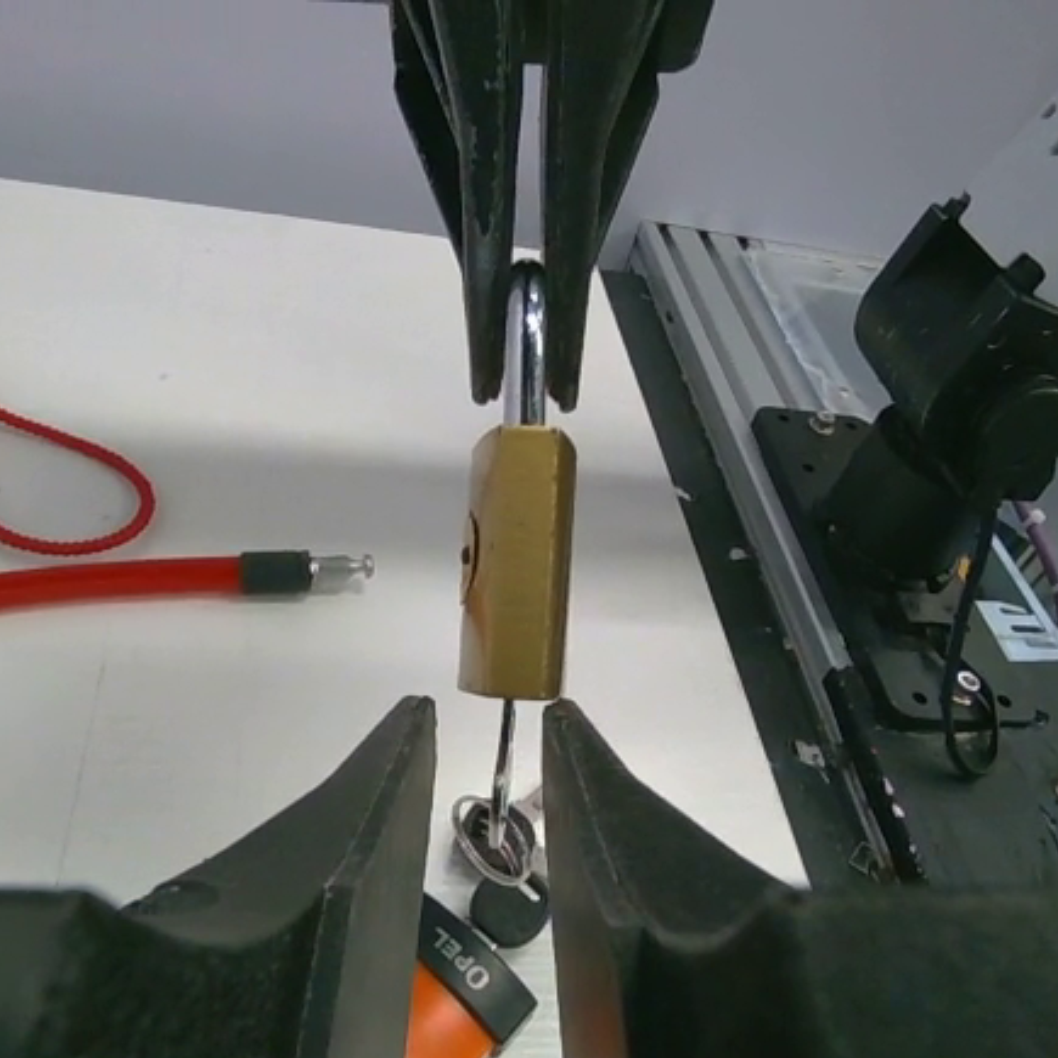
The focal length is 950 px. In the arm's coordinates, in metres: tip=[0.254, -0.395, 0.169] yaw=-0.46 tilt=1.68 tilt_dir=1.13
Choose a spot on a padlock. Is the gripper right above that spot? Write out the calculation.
Padlock: at (526, 460)
Where the gripper would land: (482, 716)
Offset right in the image ≈ -0.001 m
Offset up in the image ≈ 0.015 m
Image right, in the arm's axes = (cos(yaw), sin(yaw)) = (cos(-0.46), sin(-0.46)) = (0.896, -0.444)
Image up, in the arm's axes = (-sin(yaw), cos(yaw)) = (0.444, 0.896)
Move = offset right × image right + offset up × image up = -0.001 × (0.896, -0.444) + 0.015 × (0.444, 0.896) = (0.006, 0.014) m
Goal = tip + move = (0.254, -0.395) + (0.006, 0.014) = (0.260, -0.381) m
Length of the move = √(0.006² + 0.014²) = 0.015 m
Lined up (within 0.02 m)? 0.015 < 0.02, so yes
